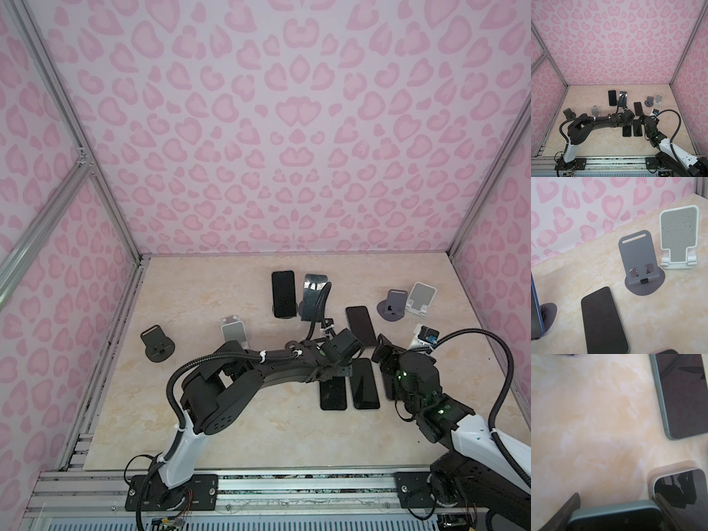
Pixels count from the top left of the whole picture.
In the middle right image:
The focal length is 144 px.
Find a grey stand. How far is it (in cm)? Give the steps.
Position in the image: (641, 261)
Edges: (624, 269), (656, 258)
Apparent span = √((656 - 624)² + (269 - 258)²) = 34 px
Actual span ≈ 5.8 cm
Depth = focal length × actual span / apparent span = 144 × 5.8 / 34 = 24.6 cm
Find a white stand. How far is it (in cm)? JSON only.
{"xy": [679, 236], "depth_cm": 27.2}
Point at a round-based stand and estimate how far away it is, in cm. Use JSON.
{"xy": [549, 310], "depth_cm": 34.6}
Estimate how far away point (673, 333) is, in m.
0.23
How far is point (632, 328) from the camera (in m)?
0.25
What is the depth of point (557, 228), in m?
0.49
